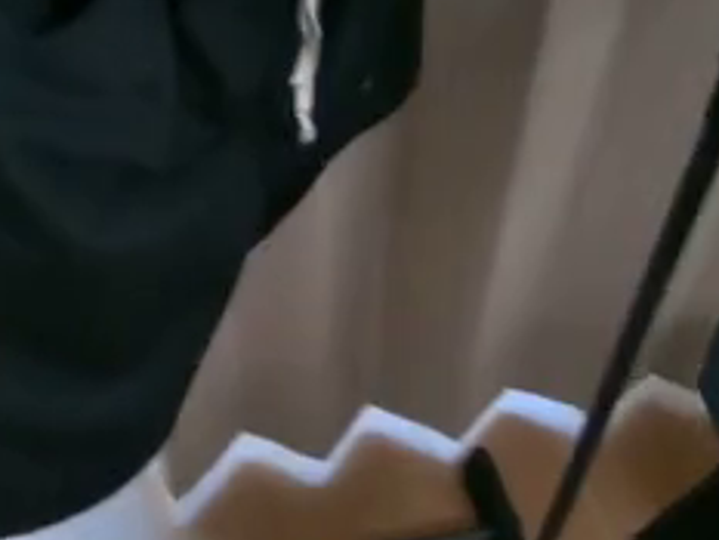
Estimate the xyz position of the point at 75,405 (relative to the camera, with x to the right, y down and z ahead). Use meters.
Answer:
(-0.168, 0.080, 0.582)

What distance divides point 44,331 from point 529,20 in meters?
0.57

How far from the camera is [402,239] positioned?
118.7 cm

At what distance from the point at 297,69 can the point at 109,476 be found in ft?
0.92

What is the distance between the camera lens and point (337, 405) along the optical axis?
130.3 centimetres

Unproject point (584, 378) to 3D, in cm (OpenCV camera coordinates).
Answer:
(31.3, 15.4, 144.5)

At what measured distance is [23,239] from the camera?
0.45 m

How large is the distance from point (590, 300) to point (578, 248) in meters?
0.09

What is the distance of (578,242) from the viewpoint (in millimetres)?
1270

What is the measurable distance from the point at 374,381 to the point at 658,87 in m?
0.53

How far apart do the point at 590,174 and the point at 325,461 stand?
0.55 m

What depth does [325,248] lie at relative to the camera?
1.06 meters

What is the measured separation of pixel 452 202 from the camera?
1.12 m

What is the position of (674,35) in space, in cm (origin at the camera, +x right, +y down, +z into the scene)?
(30.5, -22.7, 104.6)

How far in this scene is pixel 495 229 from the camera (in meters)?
1.12

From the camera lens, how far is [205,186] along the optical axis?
0.58 m

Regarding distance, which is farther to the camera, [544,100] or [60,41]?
[544,100]

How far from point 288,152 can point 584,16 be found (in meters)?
0.40

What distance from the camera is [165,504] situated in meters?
1.38
